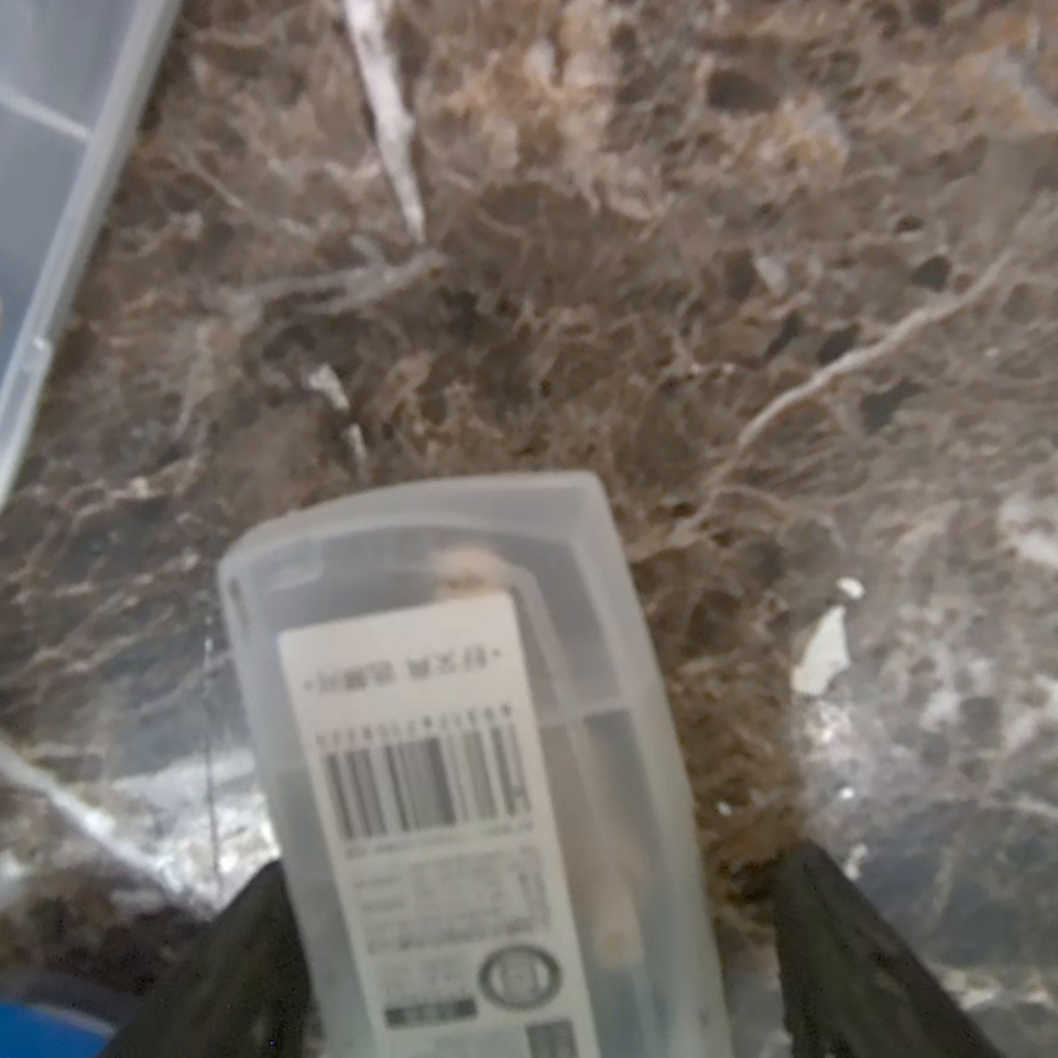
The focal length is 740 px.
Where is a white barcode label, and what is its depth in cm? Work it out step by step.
Location: (414, 707)
Opposite edges: (340, 905), (564, 860)
Span in the image = sqrt((564 - 340)^2 + (905 - 860)^2) = 228 px
True span: about 2.4 cm
Distance = focal length * true span / span in the image = 740 * 2.4 / 228 = 7.8 cm
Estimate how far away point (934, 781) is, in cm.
9.3
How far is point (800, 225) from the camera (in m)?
0.083
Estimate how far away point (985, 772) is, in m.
0.093
